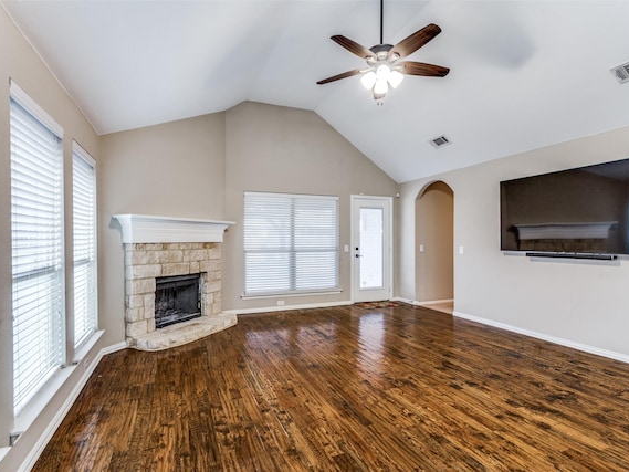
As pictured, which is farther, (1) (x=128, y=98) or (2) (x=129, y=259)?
(2) (x=129, y=259)

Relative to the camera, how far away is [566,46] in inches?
124

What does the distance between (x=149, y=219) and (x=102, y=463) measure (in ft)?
9.32

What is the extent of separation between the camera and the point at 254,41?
3718 mm

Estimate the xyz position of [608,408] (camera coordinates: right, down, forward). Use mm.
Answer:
(2282, 1337, 2619)

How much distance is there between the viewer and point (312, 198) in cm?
648

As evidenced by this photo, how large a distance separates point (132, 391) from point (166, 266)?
76.2 inches

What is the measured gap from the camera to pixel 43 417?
2.26 m

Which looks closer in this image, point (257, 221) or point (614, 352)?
point (614, 352)

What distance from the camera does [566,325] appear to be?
4.14m

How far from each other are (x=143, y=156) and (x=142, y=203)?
0.62 meters

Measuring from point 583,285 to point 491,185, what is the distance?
186 cm

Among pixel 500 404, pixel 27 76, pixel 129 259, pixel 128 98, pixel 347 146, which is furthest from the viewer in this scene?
pixel 347 146

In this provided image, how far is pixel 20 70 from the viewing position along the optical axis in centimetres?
203

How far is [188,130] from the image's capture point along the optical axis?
17.0ft

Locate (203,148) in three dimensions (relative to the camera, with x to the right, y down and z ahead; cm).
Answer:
(-172, -136, 541)

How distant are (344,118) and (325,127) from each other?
54 centimetres

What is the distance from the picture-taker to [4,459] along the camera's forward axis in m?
1.74

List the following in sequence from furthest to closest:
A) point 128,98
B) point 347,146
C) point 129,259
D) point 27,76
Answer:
point 347,146 > point 129,259 > point 128,98 > point 27,76

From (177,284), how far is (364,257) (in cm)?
354

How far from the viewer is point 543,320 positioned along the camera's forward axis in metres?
4.41

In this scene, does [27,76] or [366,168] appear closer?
[27,76]

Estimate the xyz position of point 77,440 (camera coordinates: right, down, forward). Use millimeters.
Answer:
(-1562, 1351, 2317)
